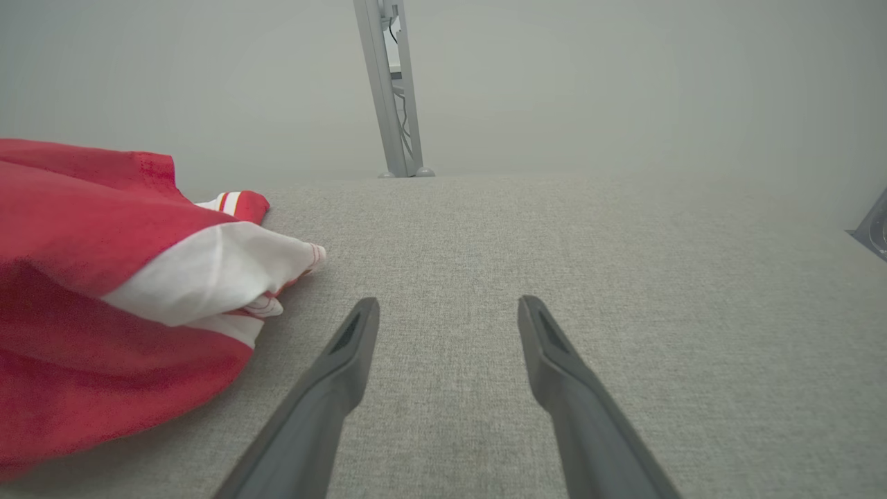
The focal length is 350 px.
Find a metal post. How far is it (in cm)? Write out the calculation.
Pixel: (388, 89)
Edge pixels: (371, 92), (413, 84)
Span in the image = sqrt((413 - 371)^2 + (92 - 84)^2) = 43 px
True span: about 7.1 cm
Distance from the camera = focal length * true span / span in the image = 350 * 7.1 / 43 = 57.8 cm
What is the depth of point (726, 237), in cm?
24.2
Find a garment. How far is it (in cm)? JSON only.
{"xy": [104, 208], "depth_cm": 10.4}
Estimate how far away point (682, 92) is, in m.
0.552
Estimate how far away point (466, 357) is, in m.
0.173
